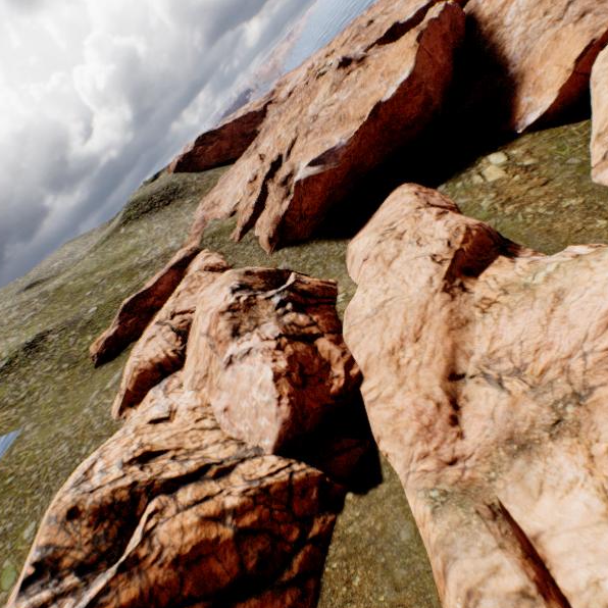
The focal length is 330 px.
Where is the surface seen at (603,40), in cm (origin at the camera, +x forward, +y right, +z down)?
(2643, 2378, -2094)

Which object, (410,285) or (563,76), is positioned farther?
(563,76)

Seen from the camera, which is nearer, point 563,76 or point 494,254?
point 494,254

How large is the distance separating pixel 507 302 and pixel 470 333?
7.66 feet

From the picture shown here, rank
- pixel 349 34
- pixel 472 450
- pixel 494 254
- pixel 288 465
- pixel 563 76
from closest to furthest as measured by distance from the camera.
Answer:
1. pixel 472 450
2. pixel 288 465
3. pixel 494 254
4. pixel 563 76
5. pixel 349 34

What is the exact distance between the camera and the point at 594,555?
10130mm

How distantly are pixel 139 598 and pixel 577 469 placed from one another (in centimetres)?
1635

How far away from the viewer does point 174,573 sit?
12.3 metres

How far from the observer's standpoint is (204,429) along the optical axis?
19.4 meters

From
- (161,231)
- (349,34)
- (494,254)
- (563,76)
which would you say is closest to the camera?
(494,254)

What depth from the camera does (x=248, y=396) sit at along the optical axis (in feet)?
60.5

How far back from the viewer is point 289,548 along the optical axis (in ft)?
45.4

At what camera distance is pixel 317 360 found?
1945cm

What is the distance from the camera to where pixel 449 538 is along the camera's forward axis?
38.7 ft

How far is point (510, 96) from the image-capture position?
110 ft

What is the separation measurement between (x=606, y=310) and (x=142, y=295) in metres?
38.2

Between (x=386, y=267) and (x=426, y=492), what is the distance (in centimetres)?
1381

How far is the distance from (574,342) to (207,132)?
75.7 m

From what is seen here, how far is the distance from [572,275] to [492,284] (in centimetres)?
395

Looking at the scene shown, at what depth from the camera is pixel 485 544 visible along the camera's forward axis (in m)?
10.9

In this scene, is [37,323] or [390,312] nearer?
[390,312]

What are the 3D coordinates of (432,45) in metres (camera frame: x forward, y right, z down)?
(34.99, 13.51, -27.29)

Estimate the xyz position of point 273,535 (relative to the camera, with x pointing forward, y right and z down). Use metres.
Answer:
(13.95, -1.30, 9.99)
